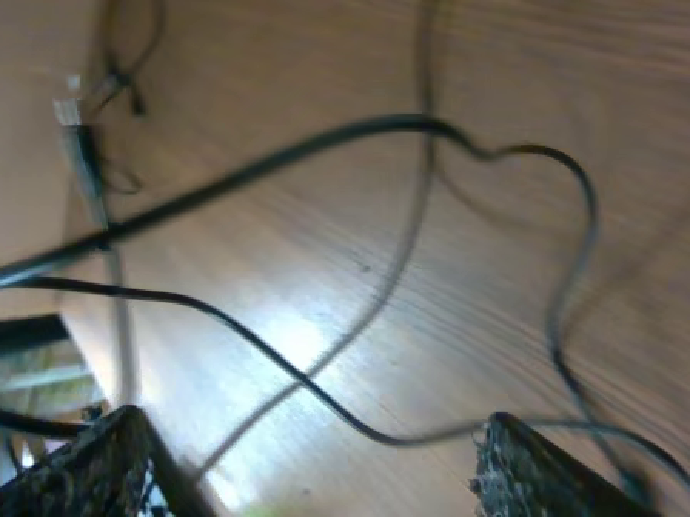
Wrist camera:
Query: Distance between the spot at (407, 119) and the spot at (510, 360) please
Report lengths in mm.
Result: It's about 155 mm.
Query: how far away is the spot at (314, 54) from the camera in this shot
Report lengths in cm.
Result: 36.9 cm.
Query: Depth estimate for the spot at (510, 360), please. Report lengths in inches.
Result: Depth: 10.7 in.
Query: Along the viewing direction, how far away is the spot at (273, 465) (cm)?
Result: Its depth is about 42.0 cm.
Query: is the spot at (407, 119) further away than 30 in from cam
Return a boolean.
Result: False
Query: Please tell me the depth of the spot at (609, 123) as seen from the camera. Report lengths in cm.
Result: About 23.4 cm.
